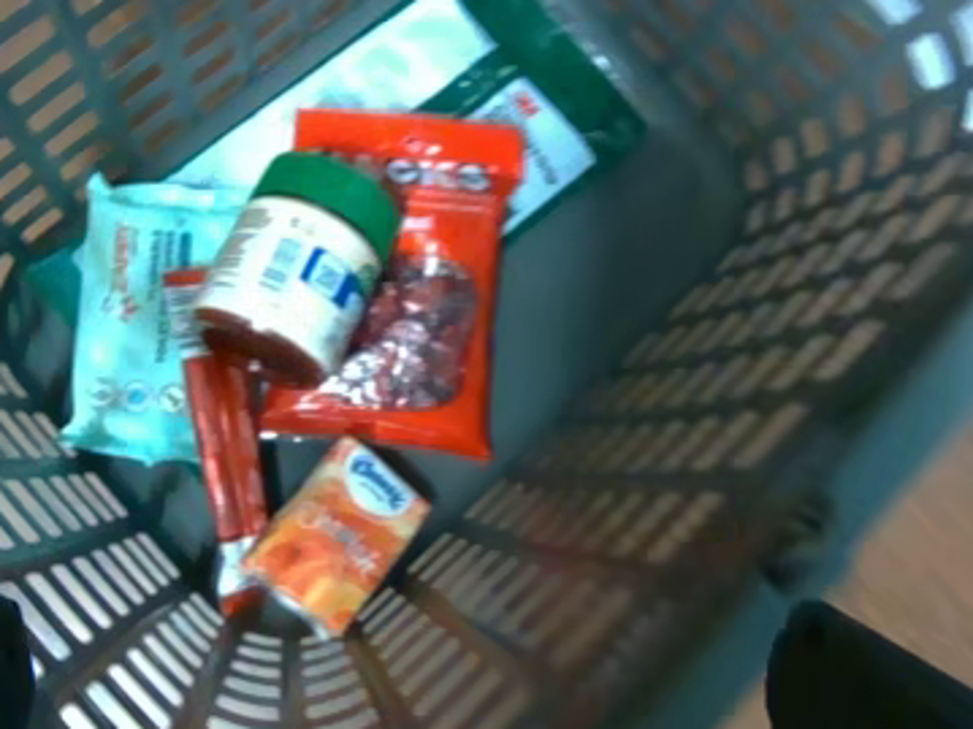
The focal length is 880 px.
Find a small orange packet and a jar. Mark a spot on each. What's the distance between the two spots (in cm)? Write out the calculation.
Small orange packet: pixel (342, 529), depth ≈ 38.5 cm
Jar: pixel (307, 250), depth ≈ 35.8 cm
Offset across the image ≈ 12.0 cm
Depth offset = 38.5 − 35.8 = 2.7 cm
Distance = √(offset across the image² + depth offset²) = √(12.0² + 2.7²) = 12.3 cm
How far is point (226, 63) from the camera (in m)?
0.420
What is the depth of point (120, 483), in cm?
40.8
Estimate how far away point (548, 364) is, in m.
0.450
